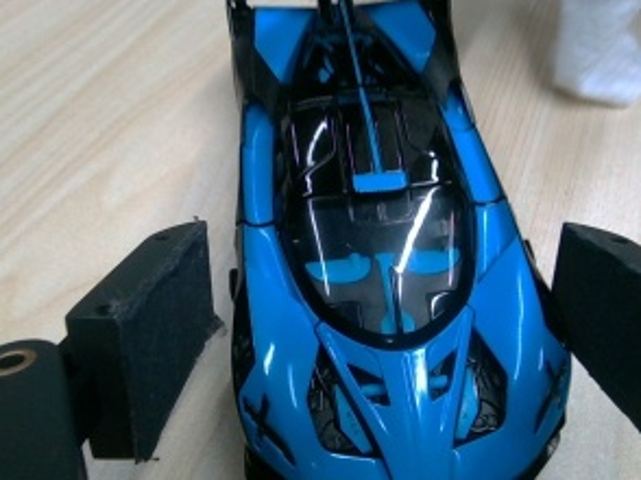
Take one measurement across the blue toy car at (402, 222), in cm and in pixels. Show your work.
Physical span ≈ 6.2 cm
Opposite edges: (238, 225), (513, 220)
Span in pixels = √((513 − 238)² + (225 − 220)²) = 275 px
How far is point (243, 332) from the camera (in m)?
0.094
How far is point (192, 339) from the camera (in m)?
0.088
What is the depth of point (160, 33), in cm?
18.1
